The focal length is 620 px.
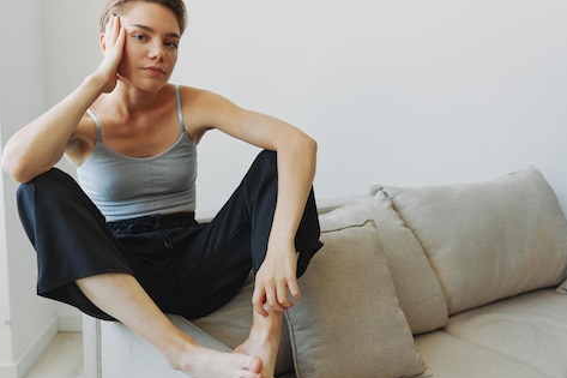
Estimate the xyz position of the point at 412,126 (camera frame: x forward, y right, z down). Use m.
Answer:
(2.85, 0.59, -0.28)

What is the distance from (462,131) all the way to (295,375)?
1.63 metres

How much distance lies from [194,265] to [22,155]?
51 centimetres

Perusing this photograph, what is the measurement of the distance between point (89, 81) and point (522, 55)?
6.85 feet

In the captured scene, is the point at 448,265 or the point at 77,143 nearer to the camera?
the point at 77,143

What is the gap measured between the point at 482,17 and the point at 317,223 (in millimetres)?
1737

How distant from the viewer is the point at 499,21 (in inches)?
111

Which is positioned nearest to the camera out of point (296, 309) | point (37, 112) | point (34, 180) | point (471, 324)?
point (34, 180)

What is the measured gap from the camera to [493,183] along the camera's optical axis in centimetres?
250

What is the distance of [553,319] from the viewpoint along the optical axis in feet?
7.10

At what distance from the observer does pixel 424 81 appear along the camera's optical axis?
283 cm

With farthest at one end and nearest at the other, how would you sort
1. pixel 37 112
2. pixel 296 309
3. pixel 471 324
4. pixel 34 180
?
pixel 37 112
pixel 471 324
pixel 296 309
pixel 34 180

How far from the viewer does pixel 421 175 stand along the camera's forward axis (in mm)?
2889

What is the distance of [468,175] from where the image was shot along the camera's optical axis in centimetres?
291

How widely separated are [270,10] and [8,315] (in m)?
1.62

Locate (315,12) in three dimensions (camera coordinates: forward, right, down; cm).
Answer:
(271, 14, -76)

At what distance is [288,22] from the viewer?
2699 mm

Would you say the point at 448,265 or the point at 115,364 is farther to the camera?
the point at 448,265

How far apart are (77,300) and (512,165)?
2.20 metres

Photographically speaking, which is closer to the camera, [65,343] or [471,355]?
[471,355]

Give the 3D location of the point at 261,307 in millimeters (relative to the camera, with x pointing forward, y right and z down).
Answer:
(1406, -49, 270)

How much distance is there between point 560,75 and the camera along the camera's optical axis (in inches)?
112

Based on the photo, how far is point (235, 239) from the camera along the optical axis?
157cm
